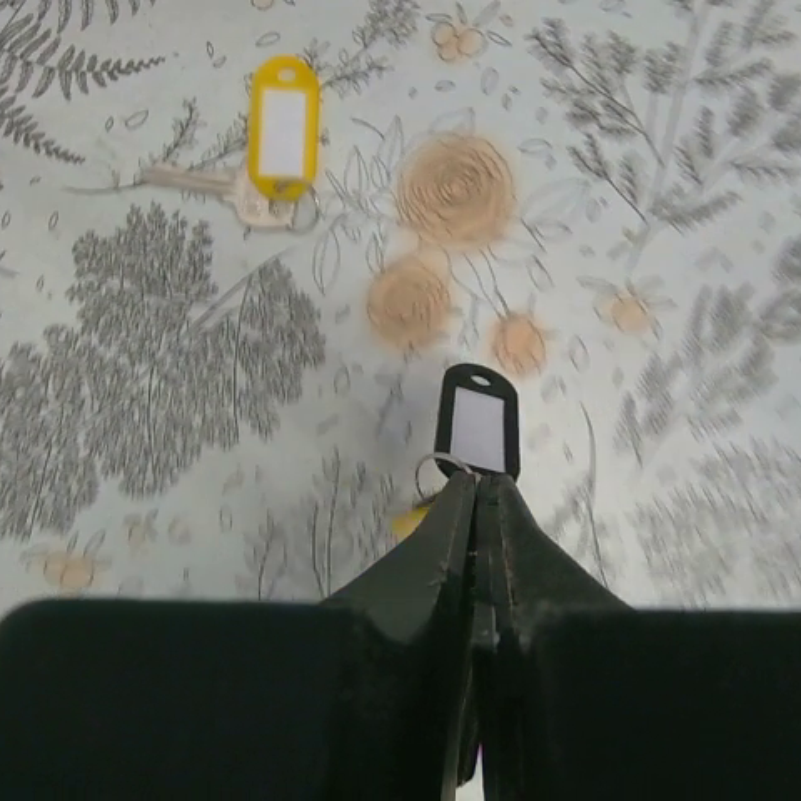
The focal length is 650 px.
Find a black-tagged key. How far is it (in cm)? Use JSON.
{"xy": [483, 424], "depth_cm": 16.9}
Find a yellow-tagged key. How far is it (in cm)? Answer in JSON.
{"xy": [282, 120], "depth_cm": 21.4}
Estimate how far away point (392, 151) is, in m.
0.216
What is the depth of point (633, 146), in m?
0.218
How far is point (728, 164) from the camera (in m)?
0.219
